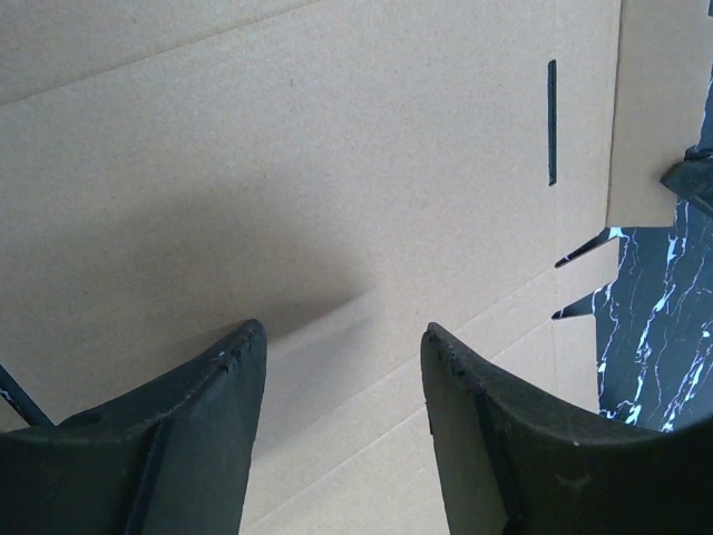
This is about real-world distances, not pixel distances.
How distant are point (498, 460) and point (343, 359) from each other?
0.106 meters

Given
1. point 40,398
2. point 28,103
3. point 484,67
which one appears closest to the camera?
point 28,103

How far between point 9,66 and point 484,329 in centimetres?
18.5

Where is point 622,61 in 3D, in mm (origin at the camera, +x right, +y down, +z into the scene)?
(106, -82, 193)

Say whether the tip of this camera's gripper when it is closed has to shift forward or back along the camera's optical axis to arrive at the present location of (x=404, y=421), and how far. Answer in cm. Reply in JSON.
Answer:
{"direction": "forward", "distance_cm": 5.7}

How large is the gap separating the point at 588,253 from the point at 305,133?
0.541 feet

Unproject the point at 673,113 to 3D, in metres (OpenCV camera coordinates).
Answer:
(0.131, -0.064, 0.200)

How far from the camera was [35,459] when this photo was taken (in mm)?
44

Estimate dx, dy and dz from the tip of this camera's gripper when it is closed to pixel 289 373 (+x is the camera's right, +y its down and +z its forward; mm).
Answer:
(-18, 17, 14)

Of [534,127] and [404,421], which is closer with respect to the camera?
[534,127]

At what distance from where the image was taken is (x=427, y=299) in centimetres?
18.6

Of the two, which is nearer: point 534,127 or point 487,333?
point 534,127

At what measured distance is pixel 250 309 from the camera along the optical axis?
146 mm

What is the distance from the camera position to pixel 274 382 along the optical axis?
16.1 centimetres

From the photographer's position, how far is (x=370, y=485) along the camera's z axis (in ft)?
0.691

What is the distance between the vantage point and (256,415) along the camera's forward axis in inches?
5.27

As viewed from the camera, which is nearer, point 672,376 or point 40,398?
point 40,398

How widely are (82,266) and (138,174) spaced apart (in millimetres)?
27

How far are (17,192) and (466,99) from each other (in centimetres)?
13.1

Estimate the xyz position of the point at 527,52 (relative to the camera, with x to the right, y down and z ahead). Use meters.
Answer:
(0.059, -0.074, 0.167)

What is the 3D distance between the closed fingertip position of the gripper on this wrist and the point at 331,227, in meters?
0.032

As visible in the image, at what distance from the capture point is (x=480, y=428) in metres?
0.081

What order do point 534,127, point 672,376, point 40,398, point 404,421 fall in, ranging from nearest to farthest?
1. point 40,398
2. point 534,127
3. point 404,421
4. point 672,376

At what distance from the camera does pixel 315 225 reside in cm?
14.8

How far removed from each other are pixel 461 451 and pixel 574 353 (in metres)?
0.196

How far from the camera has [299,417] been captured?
0.565ft

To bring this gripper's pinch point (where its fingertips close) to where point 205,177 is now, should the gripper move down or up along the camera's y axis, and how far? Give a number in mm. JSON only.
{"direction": "up", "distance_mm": 43}
